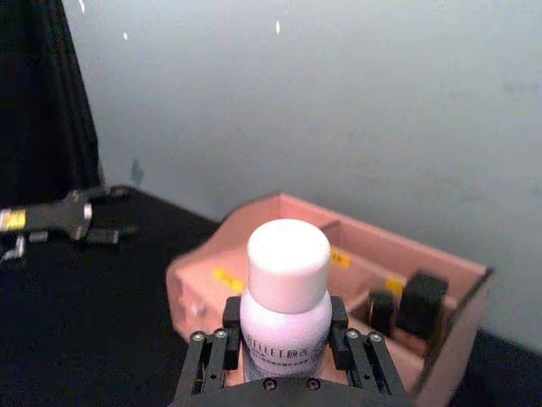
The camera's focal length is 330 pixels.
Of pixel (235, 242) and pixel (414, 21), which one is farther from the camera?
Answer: pixel (235, 242)
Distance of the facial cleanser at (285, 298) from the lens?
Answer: 0.123 metres
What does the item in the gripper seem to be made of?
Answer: It seems to be made of plastic.
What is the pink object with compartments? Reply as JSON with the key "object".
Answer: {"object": "storage box"}
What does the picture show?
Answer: A black gripper holds a white bottle in front of a pink compartmented box on a black surface, with a grey wall behind and another robot gripper off to the left.
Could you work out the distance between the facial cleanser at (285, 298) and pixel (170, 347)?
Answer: 0.326 metres
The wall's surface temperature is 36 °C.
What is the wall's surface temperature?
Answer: 36 °C
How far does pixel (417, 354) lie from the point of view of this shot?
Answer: 0.262 metres
